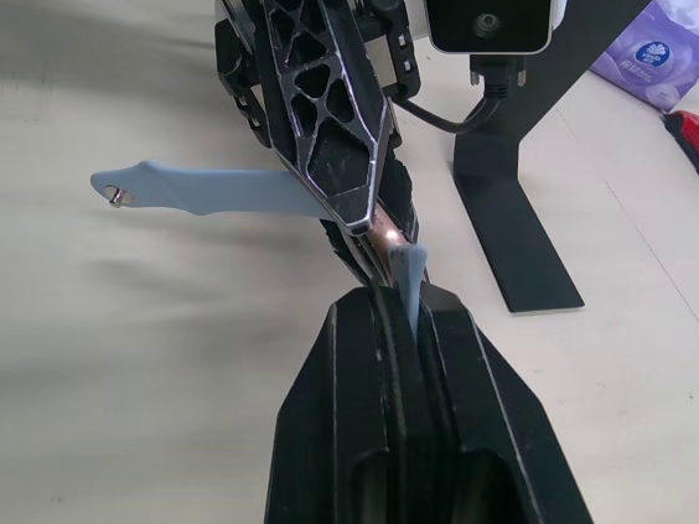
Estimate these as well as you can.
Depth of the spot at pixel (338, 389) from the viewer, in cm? 6 cm
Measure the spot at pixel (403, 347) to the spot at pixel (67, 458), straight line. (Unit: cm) 13 cm
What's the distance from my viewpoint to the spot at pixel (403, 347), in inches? 3 in
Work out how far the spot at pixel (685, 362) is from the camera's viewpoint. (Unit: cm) 29 cm
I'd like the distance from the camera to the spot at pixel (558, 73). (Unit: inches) 10 in
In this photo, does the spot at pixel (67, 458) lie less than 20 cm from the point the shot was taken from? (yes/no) yes
